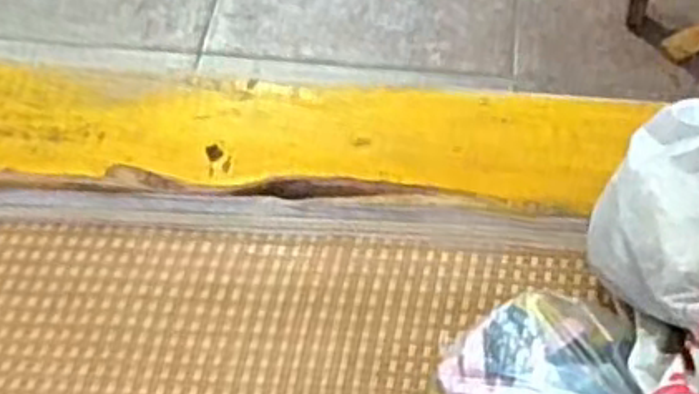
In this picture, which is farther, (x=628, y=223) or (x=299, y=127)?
(x=299, y=127)

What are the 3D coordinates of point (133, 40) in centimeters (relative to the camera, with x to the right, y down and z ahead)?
(-40.6, -29.4, 192.4)

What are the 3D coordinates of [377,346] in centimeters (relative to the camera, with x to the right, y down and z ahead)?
(2.2, 11.7, 75.9)

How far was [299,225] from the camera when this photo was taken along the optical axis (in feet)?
2.716

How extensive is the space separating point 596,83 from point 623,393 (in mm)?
1285

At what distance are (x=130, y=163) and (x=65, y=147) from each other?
0.059 m

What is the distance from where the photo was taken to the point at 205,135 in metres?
0.879

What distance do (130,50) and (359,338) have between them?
128.3 cm

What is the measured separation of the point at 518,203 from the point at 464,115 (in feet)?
0.342

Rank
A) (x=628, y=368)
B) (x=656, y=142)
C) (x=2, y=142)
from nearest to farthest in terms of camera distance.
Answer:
1. (x=628, y=368)
2. (x=656, y=142)
3. (x=2, y=142)

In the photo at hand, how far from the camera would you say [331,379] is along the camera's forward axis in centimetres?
74.6

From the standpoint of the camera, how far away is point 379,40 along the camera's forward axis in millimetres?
1887

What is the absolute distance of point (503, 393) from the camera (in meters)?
0.664

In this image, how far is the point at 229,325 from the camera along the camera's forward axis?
2.589 feet

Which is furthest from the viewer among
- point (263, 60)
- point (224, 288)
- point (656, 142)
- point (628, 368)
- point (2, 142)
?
point (263, 60)

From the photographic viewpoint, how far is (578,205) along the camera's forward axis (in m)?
0.809

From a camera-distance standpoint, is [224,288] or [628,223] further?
[224,288]

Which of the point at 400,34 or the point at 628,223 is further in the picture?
the point at 400,34

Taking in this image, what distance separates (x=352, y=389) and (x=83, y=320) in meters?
0.233

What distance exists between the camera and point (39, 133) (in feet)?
2.922

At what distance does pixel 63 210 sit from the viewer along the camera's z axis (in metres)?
0.864

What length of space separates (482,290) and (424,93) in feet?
0.685

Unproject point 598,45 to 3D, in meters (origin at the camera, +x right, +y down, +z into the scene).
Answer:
(0.492, -0.299, 1.903)
